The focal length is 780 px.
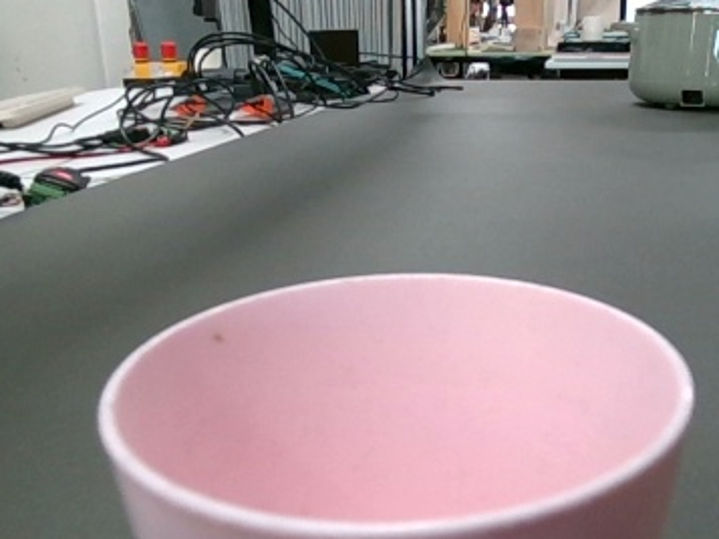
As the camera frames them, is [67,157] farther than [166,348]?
Yes

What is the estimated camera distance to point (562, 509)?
0.271 ft

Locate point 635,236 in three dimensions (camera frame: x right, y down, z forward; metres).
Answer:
(0.168, -0.020, 0.462)

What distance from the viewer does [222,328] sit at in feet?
0.425

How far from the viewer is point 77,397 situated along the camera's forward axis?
29.2cm

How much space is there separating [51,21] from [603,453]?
2915 millimetres

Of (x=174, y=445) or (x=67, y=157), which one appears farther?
(x=67, y=157)

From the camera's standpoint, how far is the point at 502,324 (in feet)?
0.430

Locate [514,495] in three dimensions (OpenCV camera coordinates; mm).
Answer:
(28, 40, 135)

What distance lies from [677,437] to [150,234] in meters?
0.459

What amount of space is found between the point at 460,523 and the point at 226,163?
718 mm

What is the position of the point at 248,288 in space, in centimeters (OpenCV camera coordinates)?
(-5.5, 1.0, 40.3)

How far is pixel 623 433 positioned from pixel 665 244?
36.1 centimetres

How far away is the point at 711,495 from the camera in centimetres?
20.5

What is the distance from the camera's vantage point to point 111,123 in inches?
47.18

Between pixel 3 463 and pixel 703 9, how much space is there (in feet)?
3.507

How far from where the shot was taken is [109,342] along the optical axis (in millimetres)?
340

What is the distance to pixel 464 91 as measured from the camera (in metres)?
1.489

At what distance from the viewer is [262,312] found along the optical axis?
13.3 centimetres

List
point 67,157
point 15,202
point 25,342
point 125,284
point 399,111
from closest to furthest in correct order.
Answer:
point 25,342, point 125,284, point 15,202, point 67,157, point 399,111

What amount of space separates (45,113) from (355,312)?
50.80 inches

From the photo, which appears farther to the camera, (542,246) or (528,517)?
(542,246)

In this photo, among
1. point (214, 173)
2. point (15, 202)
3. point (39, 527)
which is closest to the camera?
point (39, 527)
